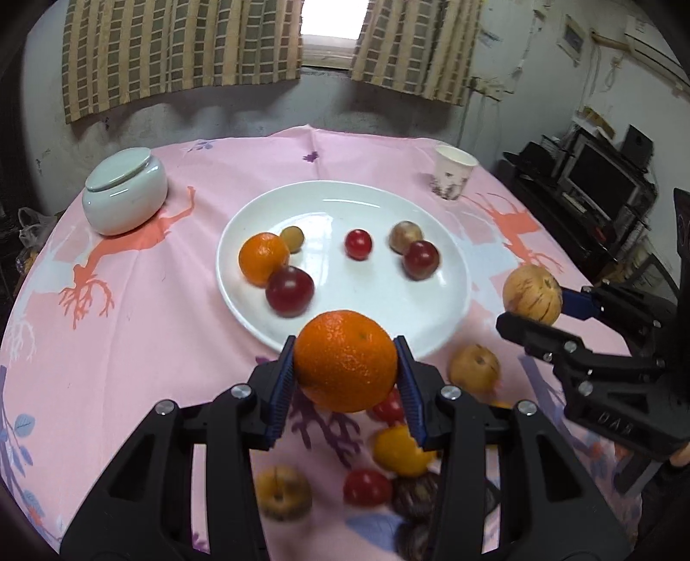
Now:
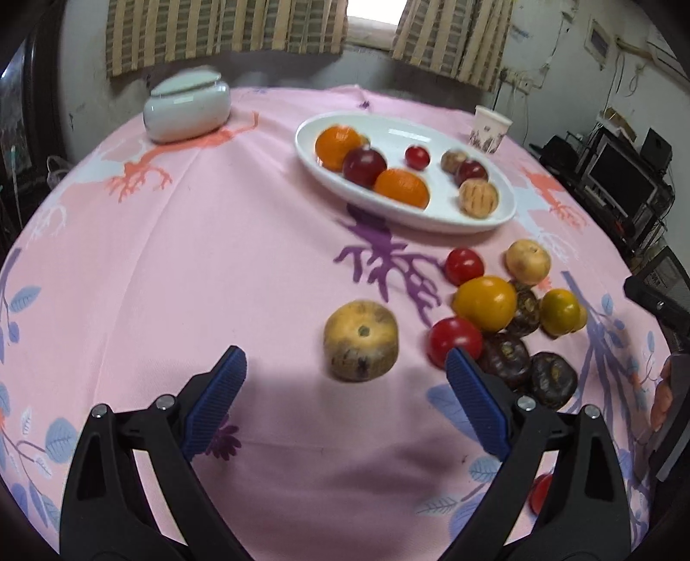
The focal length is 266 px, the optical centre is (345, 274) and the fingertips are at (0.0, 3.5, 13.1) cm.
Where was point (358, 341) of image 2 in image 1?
[274, 505]
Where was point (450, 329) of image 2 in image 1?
[363, 481]
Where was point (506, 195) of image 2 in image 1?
[461, 279]
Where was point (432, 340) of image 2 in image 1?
[346, 486]
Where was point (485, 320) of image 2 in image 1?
[401, 467]
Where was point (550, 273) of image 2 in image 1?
[503, 369]
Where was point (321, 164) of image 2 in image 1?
[245, 279]
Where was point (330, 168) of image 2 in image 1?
[255, 284]
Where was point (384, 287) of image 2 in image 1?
[306, 435]
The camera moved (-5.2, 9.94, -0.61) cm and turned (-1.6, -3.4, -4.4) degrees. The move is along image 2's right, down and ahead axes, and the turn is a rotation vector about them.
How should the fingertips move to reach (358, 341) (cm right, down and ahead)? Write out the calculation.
Match in image 1: (274, 505)
Lens distortion: too large to triangulate
Depth by eye ≈ 12.0 cm
Right of the camera = (x − centre x) × depth / focal length = (358 − 345) × 12.0 / 266 = 0.6 cm
Down from the camera = (y − centre y) × depth / focal length = (341 − 274) × 12.0 / 266 = 3.0 cm
Offset = (right, down, depth) − fingertips = (0.6, 3.0, 12.0) − (0.0, 3.5, 13.1) = (0.6, -0.5, -1.1) cm
Between the fingers? yes
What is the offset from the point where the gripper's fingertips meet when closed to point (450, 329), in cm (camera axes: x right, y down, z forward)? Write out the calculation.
Match in image 1: (363, 481)
Lens distortion: too large to triangulate
Depth by eye ≈ 13.6 cm
Right of the camera ≈ 5.8 cm
Down from the camera ≈ 3.0 cm
Offset = (right, down, depth) − fingertips = (5.8, 3.0, 13.6) − (0.0, 3.5, 13.1) = (5.8, -0.5, 0.5) cm
Between the fingers? no
